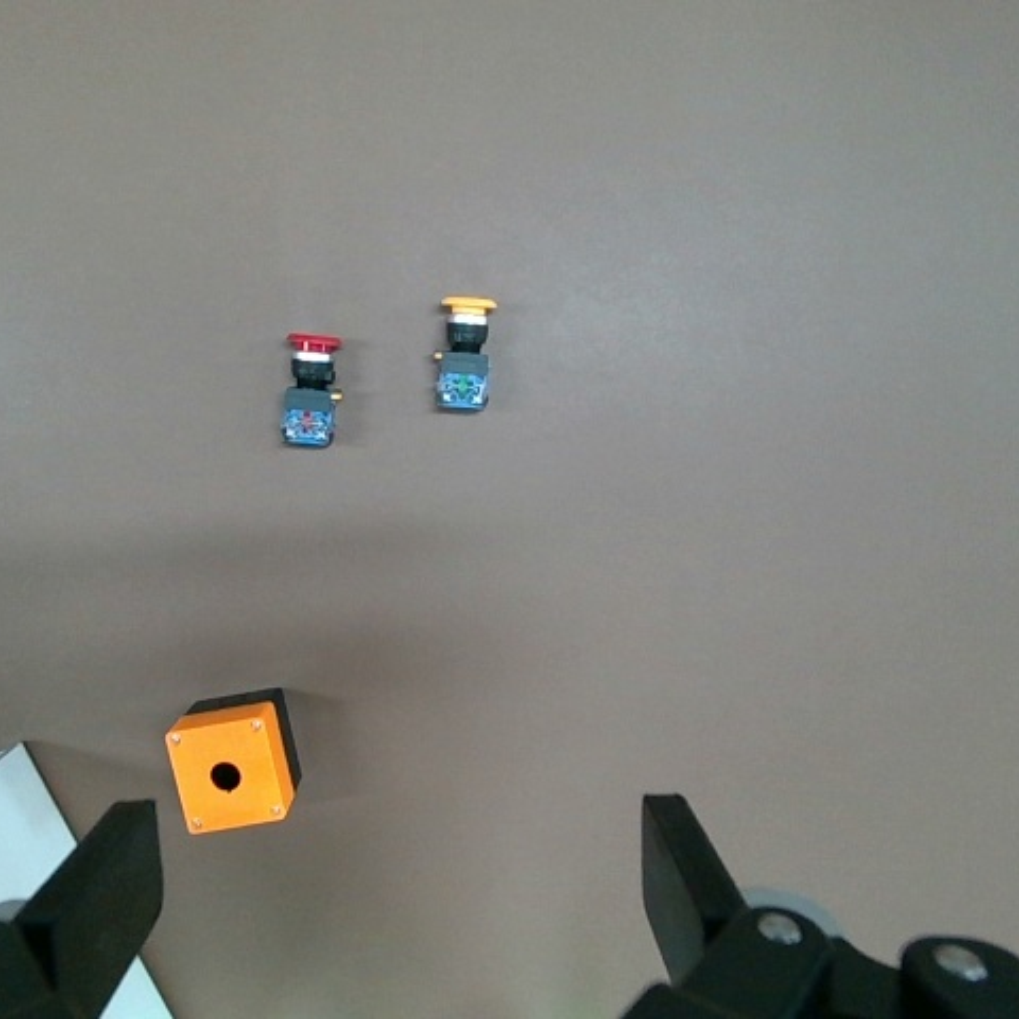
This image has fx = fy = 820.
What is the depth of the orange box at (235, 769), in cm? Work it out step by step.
Real size ≈ 9.5 cm
Endpoints: (221, 697), (246, 824)
Size in pixels = √((246 - 221)² + (824 - 697)²) = 129 px
Depth = focal length × real size / size in pixels = 820 × 9.5 / 129 = 60.4 cm
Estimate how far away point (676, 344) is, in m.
0.59
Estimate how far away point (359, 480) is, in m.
0.61
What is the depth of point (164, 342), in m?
0.60
